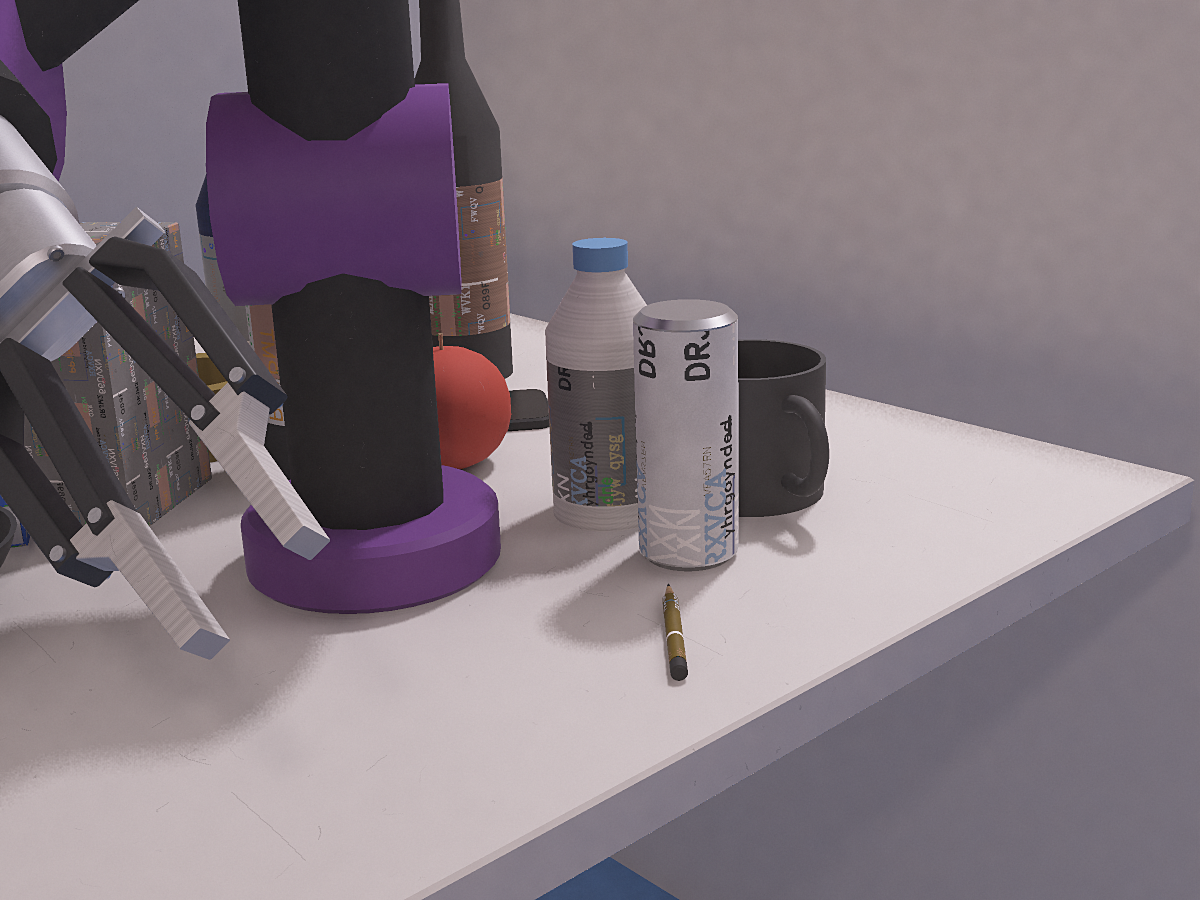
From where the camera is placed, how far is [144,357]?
41.2 cm

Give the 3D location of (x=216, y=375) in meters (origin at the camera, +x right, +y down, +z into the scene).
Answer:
(-0.269, -0.052, 1.005)

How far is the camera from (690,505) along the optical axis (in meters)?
0.73

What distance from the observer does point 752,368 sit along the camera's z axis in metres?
0.87

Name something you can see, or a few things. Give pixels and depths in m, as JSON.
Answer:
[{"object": "bottle", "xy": [594, 392], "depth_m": 0.775}, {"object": "pen", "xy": [674, 636], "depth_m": 0.658}]

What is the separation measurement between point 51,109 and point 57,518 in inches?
8.54

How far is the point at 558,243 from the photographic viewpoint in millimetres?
1440

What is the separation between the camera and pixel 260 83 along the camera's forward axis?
2.168 ft

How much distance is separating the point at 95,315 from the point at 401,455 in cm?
30.1

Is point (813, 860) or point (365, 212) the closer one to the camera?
point (365, 212)

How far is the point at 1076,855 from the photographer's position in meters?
1.15

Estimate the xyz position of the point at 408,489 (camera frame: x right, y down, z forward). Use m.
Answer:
(-0.097, 0.020, 0.726)

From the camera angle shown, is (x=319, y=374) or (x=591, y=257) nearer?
(x=319, y=374)

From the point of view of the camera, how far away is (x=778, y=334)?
125.1 centimetres

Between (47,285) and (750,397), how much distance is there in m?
0.43

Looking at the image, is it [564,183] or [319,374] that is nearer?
[319,374]

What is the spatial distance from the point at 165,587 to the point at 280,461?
1.658 feet

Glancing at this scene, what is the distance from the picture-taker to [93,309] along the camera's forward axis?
426mm
